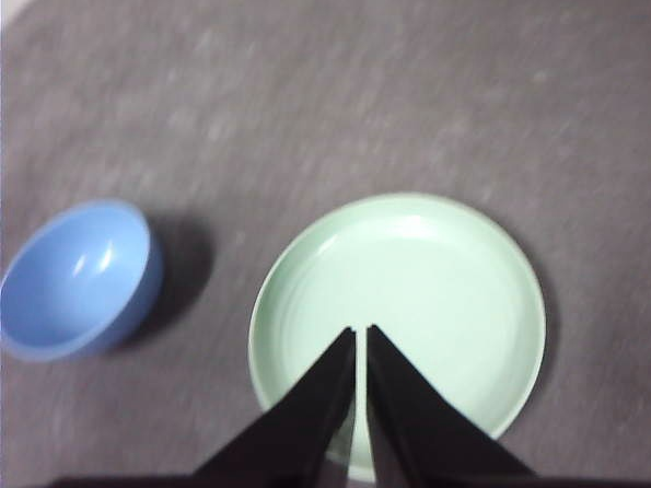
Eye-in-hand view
If this image were projected onto a see-through screen, is the blue bowl @ (x=79, y=279) on the left or right for viewers behind the screen?
(a) left
(b) right
(b) right
If the blue bowl @ (x=79, y=279) were pushed sideways toward the image's nearest edge, would it go left or right?
(a) right
(b) left
(b) left
